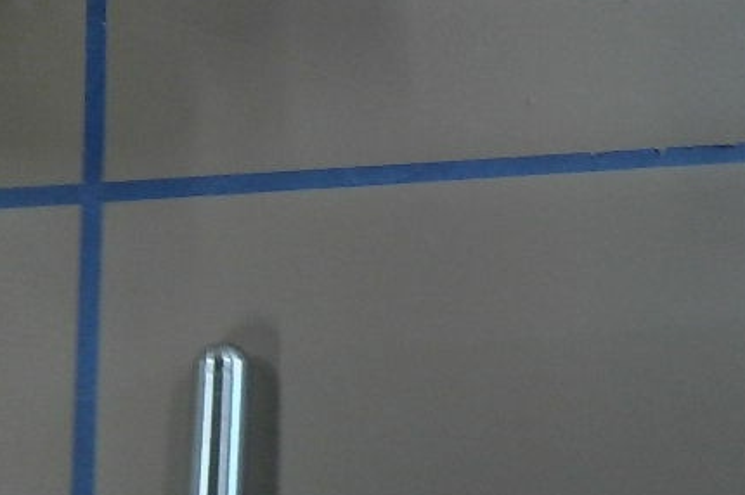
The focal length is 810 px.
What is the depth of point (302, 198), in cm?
37.3
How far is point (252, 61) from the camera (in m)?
0.38
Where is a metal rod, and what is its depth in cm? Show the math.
Pixel: (220, 388)
Opposite edges: (190, 487), (239, 489)
Size in the image = √((239 - 190)² + (489 - 487)²) = 49 px
Real size ≈ 2.0 cm
Distance = focal length · real size / size in the image = 810 · 2.0 / 49 = 33.1 cm
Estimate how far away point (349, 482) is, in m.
0.35
